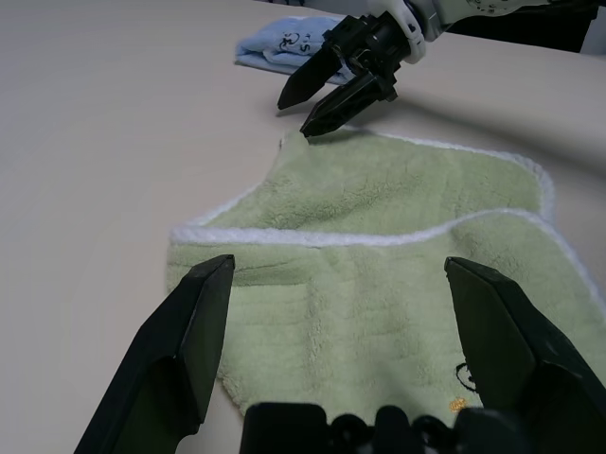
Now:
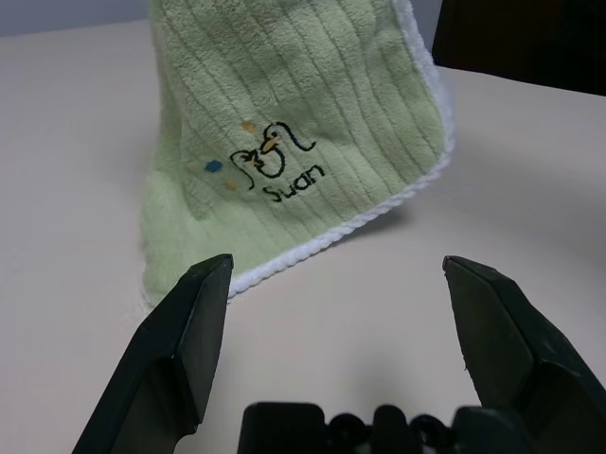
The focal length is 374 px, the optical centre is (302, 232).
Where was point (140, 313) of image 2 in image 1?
[155, 184]
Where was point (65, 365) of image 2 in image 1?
[107, 213]
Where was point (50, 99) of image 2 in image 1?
[22, 37]
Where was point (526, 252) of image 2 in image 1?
[443, 143]
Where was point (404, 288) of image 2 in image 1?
[351, 164]
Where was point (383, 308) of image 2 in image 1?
[335, 176]
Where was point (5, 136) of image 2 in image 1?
out of view
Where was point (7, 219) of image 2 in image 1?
[23, 130]
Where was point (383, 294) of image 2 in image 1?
[336, 168]
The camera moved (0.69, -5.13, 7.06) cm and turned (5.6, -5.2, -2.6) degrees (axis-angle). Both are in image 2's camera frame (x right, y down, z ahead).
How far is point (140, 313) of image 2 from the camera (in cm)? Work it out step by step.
Same point in image 1: (155, 184)
Lens distortion: small
With the camera's turn undone = (155, 184) rotated by (-5.6, 5.2, 2.6) degrees = (195, 216)
Shift in y = 216 - 313 = -97 px
Pixels from centre = 216 - 232 = -16 px
Depth = (focal length × move down - pixels from centre × move ahead) / shift = (374 × (-5.13) - (-16) × 7.06) / (-97) = (-1918.62 - (-112.96)) / (-97) = -1805.66 / (-97) = 18.6 cm
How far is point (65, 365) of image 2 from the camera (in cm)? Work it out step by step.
Same point in image 1: (107, 213)
Lens distortion: small
With the camera's turn undone = (107, 213) rotated by (-5.6, 5.2, 2.6) degrees = (149, 242)
Shift in y = 242 - 365 = -123 px
Pixels from centre = 242 - 232 = 10 px
Depth = (focal length × move down - pixels from centre × move ahead) / shift = (374 × (-5.13) - 10 × 7.06) / (-123) = (-1918.62 - 70.6) / (-123) = -1989.22 / (-123) = 16.2 cm
